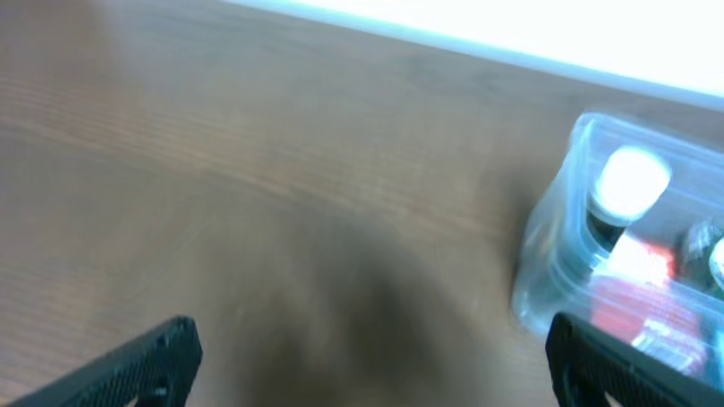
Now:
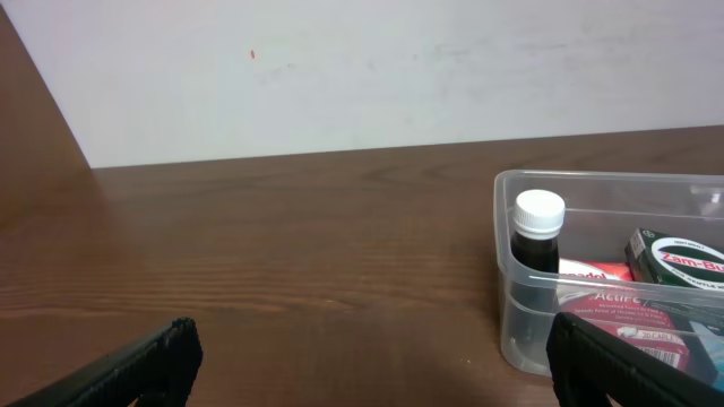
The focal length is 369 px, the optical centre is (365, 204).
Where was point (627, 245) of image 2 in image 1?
[683, 231]
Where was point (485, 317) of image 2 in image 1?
[502, 260]
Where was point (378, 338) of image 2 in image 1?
[386, 253]
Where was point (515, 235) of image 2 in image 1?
[587, 198]
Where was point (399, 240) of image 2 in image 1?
[429, 149]
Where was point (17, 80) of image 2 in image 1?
out of view
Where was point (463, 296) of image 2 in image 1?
[484, 232]
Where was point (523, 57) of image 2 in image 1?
out of view
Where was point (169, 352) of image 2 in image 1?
on the gripper
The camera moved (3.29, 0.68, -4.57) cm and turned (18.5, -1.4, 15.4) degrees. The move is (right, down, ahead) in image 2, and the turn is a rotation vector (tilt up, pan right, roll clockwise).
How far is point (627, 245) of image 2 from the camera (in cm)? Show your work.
In image 1: (683, 231)
Lens distortion: small
With the camera's turn undone = (683, 231) rotated by (-18.5, 1.4, -15.4) degrees = (724, 262)
Disparity in x = 724 - 627 = 97 px
Pixels from centre = 724 - 365 = 359 px
Depth = (focal length · move right - pixels from centre · move ahead) / disparity = (369 · 3.29 - 359 · (-4.57)) / 97 = (1214.01 - (-1640.63)) / 97 = 2854.64 / 97 = 29.4 cm
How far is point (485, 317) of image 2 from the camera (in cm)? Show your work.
In image 1: (502, 260)
Lens distortion: small
With the camera's turn undone = (502, 260) rotated by (-18.5, 1.4, -15.4) degrees = (553, 347)
Disparity in x = 553 - 485 = 68 px
Pixels from centre = 553 - 365 = 188 px
Depth = (focal length · move right - pixels from centre · move ahead) / disparity = (369 · 3.29 - 188 · (-4.57)) / 68 = (1214.01 - (-859.16)) / 68 = 2073.17 / 68 = 30.5 cm
